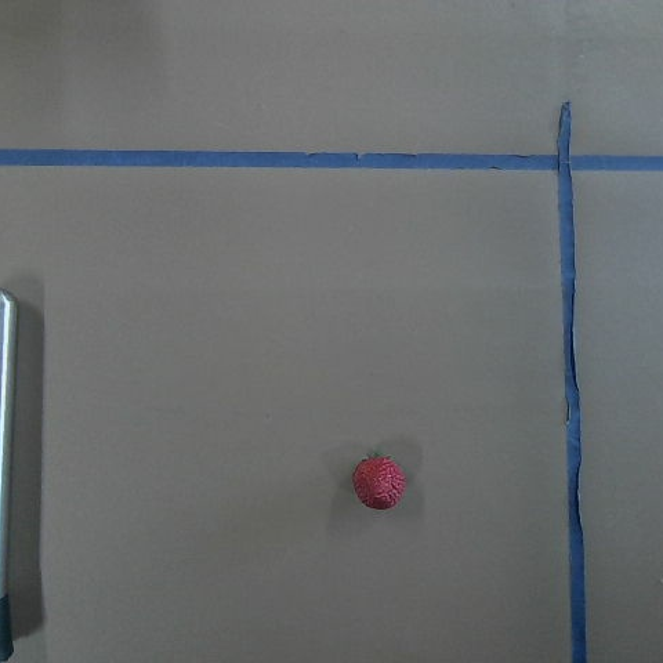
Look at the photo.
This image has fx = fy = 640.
Question: Planning a pinch grasp: is the strawberry narrower than the 2 cm finger gap?
Answer: nope

Question: camera to the strawberry distance pls
[cm]
Answer: 36.7 cm

